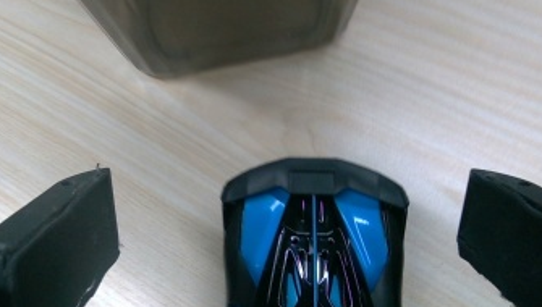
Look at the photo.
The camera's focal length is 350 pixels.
Comparing how far the spot at pixel (359, 193) and the spot at pixel (49, 97) are from the camera, the nearer is the spot at pixel (359, 193).
From the viewpoint of this photo, the spot at pixel (308, 62) is 7.5 in away.
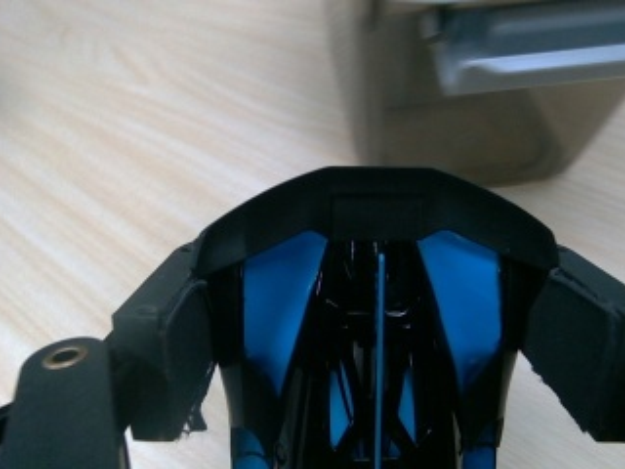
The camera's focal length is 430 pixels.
Comparing how far the spot at pixel (520, 294) and the spot at pixel (155, 96) are from the camera, the nearer is the spot at pixel (520, 294).
From the viewpoint of this photo, the spot at pixel (8, 145) is 11.3 in away.
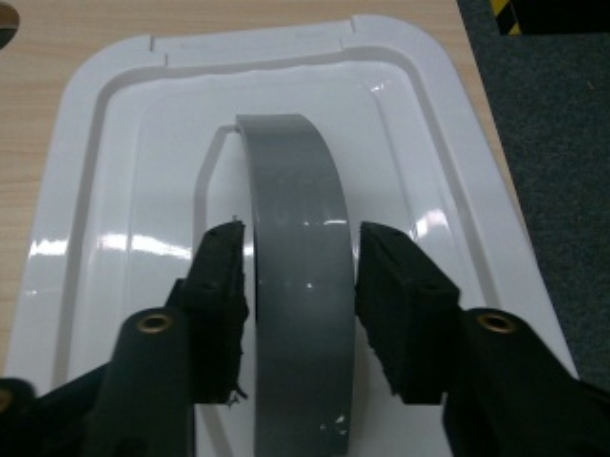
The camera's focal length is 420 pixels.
Comparing how far the spot at pixel (264, 109) and the spot at pixel (515, 179) are from the camera, the nearer is the spot at pixel (264, 109).
From the viewpoint of this photo, the spot at pixel (517, 391) is 2.2 in away.
